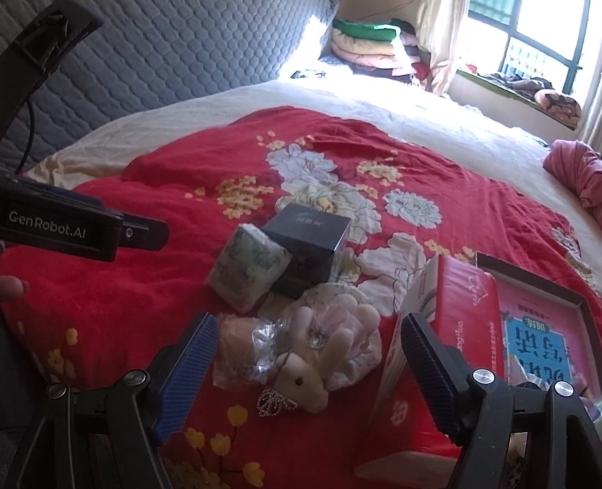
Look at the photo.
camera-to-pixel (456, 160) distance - 27 inches
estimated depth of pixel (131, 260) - 12 inches
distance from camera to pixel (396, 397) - 7 inches
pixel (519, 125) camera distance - 85 inches
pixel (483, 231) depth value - 17 inches
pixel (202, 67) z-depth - 31 inches
